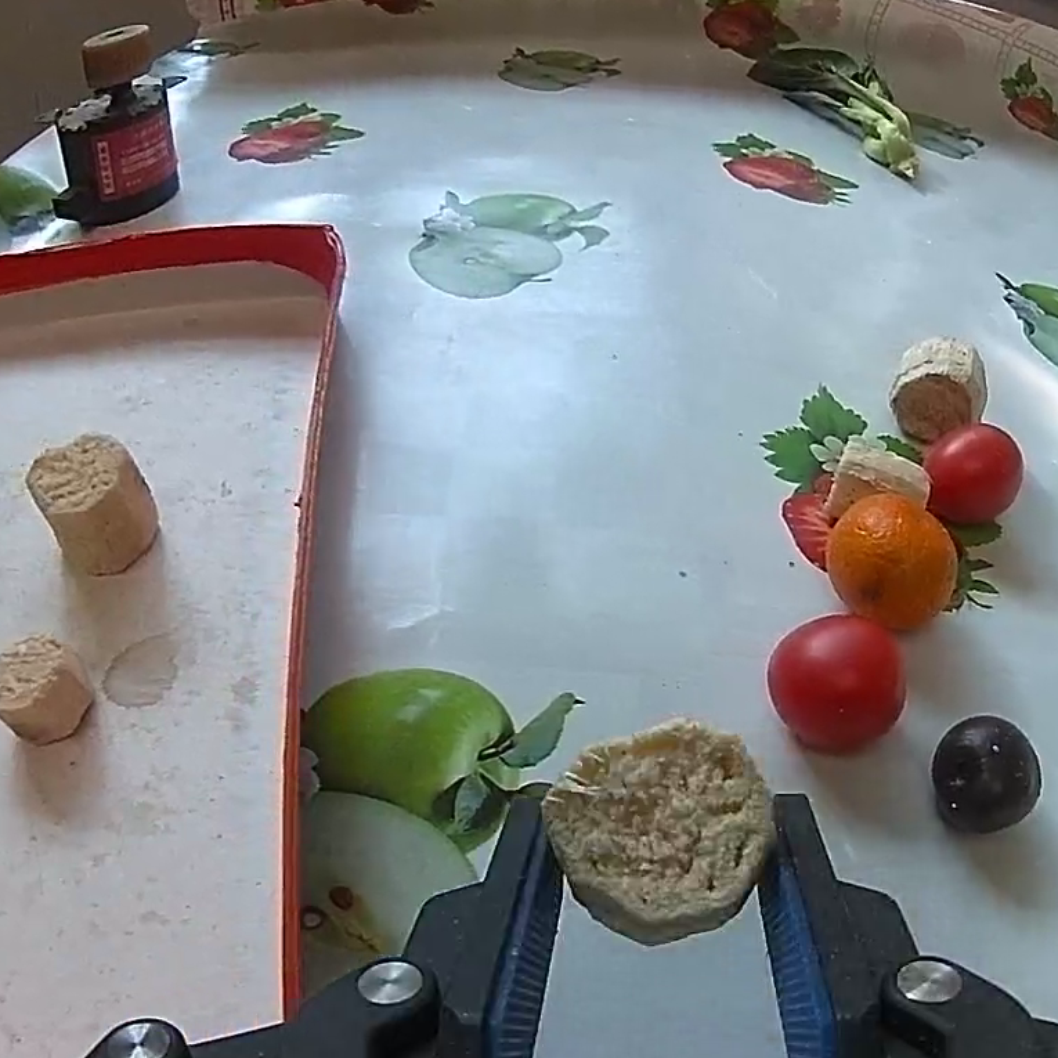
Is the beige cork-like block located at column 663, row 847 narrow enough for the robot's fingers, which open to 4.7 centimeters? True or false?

true

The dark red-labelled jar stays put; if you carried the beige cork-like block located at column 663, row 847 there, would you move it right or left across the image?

left

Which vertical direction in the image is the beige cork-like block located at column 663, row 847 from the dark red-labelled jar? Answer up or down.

down

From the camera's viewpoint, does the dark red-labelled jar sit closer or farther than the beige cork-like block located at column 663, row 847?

farther

